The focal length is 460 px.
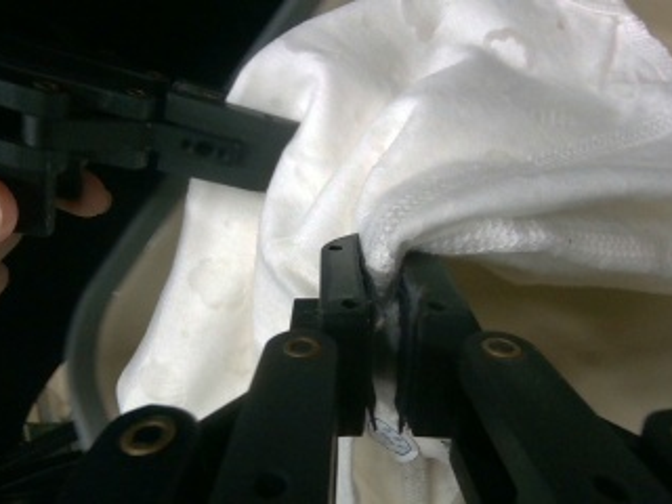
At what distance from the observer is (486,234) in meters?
0.095

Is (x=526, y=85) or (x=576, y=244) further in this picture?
(x=526, y=85)

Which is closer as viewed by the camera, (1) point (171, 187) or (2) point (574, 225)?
(2) point (574, 225)

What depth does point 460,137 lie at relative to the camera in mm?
110

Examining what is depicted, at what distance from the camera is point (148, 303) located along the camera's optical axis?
205 millimetres

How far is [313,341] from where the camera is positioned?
7.0 cm

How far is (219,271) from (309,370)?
9.6 centimetres

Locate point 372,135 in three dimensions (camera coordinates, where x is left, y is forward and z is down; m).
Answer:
(-0.010, 0.121, -0.031)

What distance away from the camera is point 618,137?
119mm

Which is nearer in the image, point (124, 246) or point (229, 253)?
point (229, 253)

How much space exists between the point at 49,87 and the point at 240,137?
46 millimetres

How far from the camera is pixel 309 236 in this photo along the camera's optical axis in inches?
4.54

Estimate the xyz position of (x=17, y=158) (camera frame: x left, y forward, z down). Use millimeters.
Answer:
(76, 107, -22)

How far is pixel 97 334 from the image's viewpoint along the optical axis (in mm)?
196

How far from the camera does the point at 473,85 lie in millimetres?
127

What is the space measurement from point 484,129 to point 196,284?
0.337ft

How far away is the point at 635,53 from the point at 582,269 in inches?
3.16

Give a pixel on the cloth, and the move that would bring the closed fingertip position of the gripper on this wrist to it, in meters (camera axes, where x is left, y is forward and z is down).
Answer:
[534,148], offset (-0.041, -0.001, -0.032)
